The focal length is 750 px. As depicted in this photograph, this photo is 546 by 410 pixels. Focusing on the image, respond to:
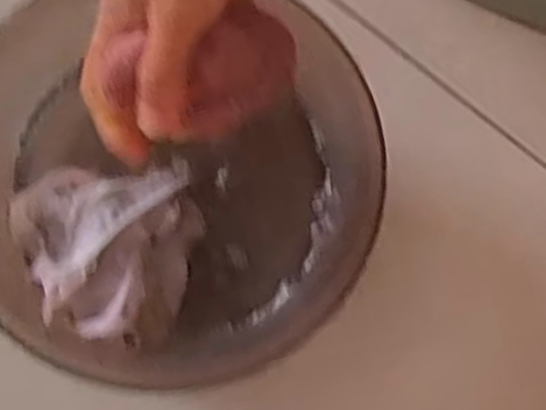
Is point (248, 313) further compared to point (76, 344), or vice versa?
point (248, 313)

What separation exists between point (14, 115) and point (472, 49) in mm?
369

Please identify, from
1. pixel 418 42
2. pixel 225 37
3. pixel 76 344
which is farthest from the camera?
pixel 418 42

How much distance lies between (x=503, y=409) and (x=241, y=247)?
0.26 metres

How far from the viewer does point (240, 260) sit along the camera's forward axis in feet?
1.51

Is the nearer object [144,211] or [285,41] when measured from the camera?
[285,41]

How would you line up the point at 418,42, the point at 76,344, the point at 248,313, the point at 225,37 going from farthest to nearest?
the point at 418,42, the point at 248,313, the point at 76,344, the point at 225,37

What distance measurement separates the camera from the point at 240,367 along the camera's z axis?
15.59 inches

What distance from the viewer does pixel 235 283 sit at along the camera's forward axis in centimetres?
45.8

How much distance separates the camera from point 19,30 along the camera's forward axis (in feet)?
1.41

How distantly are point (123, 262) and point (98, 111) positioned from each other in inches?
4.01

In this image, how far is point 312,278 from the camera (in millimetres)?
422

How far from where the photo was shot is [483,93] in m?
0.62

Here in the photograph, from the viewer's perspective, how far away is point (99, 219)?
0.42m

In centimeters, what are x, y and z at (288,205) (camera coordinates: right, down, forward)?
(0.9, 0.0, 47.1)

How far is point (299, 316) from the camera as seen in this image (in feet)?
1.33

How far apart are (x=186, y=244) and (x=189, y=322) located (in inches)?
1.84

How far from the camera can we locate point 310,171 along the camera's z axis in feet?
1.55

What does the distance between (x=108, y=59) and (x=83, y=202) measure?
0.380 ft

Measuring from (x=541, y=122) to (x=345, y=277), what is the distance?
0.30 metres

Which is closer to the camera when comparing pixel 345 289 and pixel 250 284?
pixel 345 289

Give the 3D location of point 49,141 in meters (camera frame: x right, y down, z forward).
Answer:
(-0.141, -0.040, 0.473)

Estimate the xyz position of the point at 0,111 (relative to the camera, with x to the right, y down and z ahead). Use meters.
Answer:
(-0.160, -0.055, 0.441)
